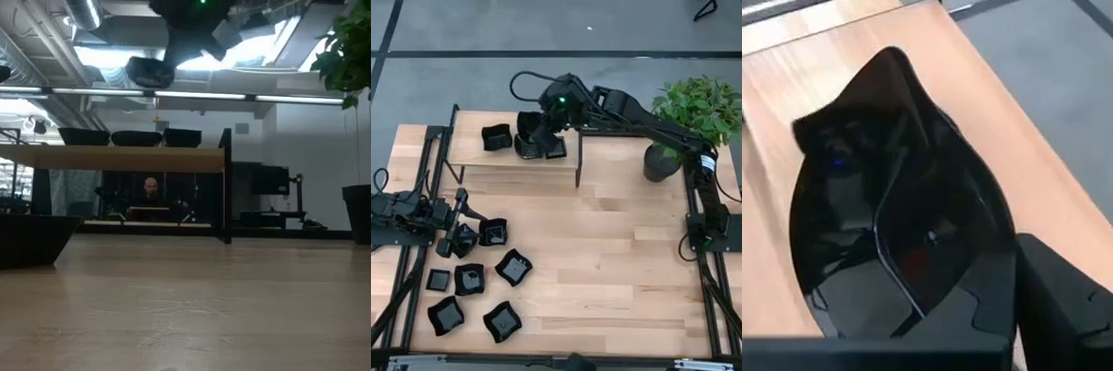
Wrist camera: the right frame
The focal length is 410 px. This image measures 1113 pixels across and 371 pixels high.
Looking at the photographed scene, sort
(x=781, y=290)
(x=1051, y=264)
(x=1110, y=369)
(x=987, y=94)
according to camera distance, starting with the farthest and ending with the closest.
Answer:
(x=781, y=290) > (x=987, y=94) > (x=1051, y=264) > (x=1110, y=369)

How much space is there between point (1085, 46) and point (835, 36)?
169.3 centimetres

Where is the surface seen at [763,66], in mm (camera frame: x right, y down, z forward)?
(-137, -100, 364)

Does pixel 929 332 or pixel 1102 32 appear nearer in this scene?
pixel 929 332

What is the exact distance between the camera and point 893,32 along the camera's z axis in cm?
38.4

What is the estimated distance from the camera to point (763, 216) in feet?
1.514

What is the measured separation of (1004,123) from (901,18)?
151 mm

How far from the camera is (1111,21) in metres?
1.864

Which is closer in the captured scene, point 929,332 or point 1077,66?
point 929,332

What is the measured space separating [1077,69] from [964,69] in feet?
5.103

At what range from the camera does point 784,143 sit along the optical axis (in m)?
0.323

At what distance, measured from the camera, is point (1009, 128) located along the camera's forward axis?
0.326 metres

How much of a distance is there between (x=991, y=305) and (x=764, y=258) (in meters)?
0.414

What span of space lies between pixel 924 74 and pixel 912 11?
0.265 ft

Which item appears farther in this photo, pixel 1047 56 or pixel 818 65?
pixel 1047 56

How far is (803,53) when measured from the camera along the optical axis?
14.61 inches

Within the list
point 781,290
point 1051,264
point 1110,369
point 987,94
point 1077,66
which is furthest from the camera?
point 1077,66

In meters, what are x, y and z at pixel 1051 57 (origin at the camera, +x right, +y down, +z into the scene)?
(0.542, -0.557, 1.759)

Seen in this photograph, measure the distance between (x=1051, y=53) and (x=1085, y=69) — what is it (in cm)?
16.4

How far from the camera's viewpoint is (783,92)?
350 mm

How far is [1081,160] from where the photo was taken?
1499mm

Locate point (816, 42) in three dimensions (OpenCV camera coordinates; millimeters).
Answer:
(-97, -126, 378)

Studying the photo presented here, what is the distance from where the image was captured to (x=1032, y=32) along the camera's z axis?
1.841 m
